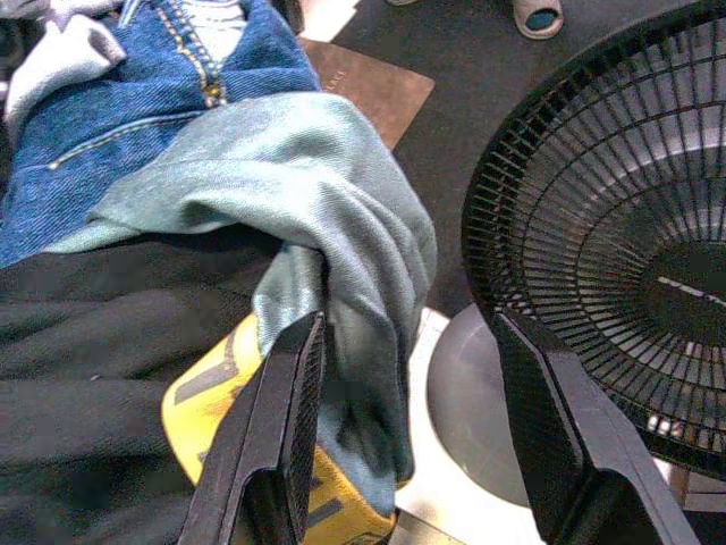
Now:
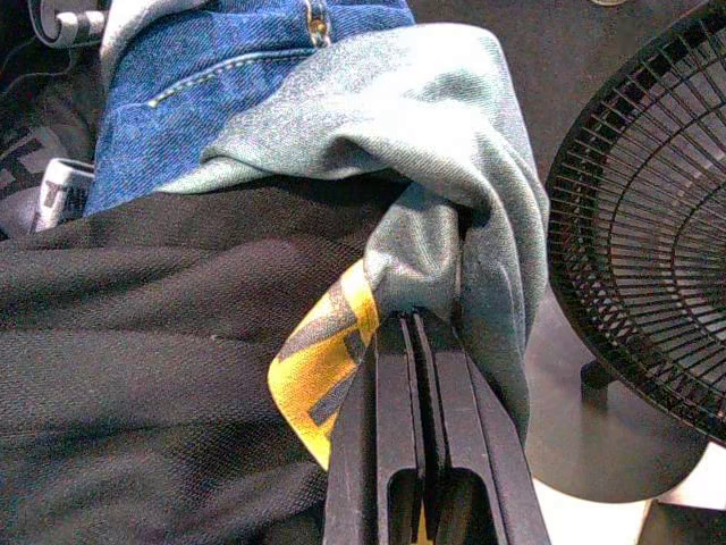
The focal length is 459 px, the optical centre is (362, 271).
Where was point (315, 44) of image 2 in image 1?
[212, 106]
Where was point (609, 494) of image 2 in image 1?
hidden
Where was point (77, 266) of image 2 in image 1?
out of view
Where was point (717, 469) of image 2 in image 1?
hidden
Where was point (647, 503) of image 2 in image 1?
hidden
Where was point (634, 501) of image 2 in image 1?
hidden
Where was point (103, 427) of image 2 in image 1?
out of view
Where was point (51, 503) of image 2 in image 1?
out of view
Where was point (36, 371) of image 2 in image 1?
out of view
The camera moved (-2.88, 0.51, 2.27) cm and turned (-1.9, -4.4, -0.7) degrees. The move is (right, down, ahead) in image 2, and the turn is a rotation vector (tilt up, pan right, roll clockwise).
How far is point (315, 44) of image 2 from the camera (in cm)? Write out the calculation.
In image 1: (212, 106)
Lens distortion: small
Without the rotation = (212, 106) rotated by (1.9, 4.4, 0.7) degrees = (251, 91)
Shift in x = 251 - 315 = -64 px
Pixels from centre = 251 - 362 = -111 px
Depth = (focal length * move right - pixels from centre * move ahead) / shift = (459 * (-2.88) - (-111) * 2.27) / (-64) = (-1321.92 - (-251.97)) / (-64) = -1069.95 / (-64) = 16.7 cm
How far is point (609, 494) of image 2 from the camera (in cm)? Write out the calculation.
In image 1: hidden, so can't triangulate
Estimated depth ~ 61.4 cm
